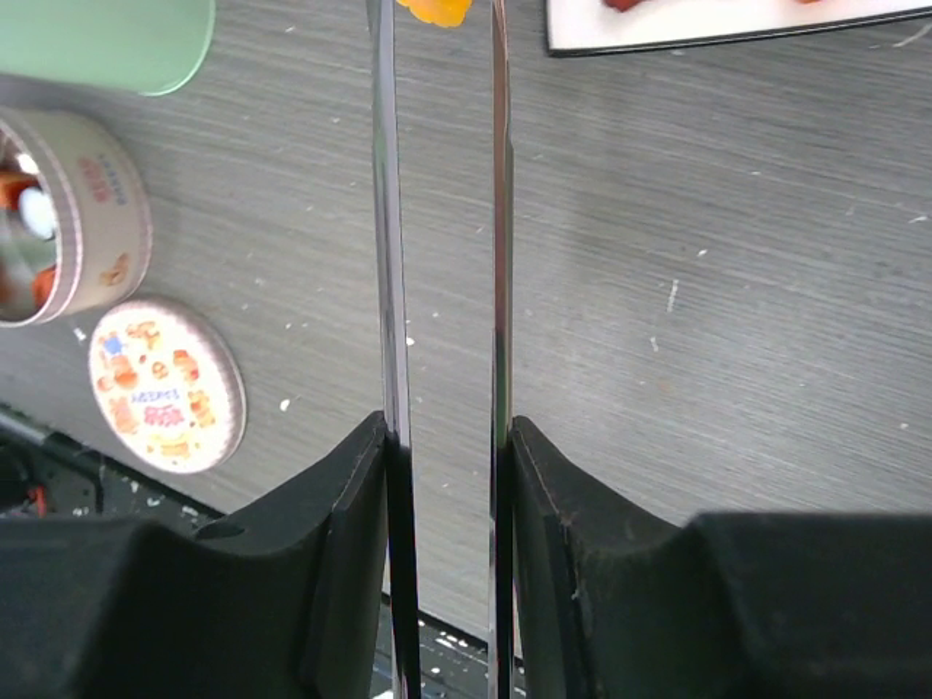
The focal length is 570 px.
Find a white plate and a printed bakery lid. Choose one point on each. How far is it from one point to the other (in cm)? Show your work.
White plate: at (584, 28), depth ≈ 24.4 cm
Printed bakery lid: at (166, 382), depth ≈ 40.5 cm
Difference across the image ≈ 30.7 cm
Depth difference = 40.5 - 24.4 = 16.1 cm
Distance = sqrt(difference across the image^2 + depth difference^2) = sqrt(30.7^2 + 16.1^2) = 34.7 cm
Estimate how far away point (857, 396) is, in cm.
27.2
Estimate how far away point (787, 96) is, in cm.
24.7
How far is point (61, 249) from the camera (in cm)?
33.2
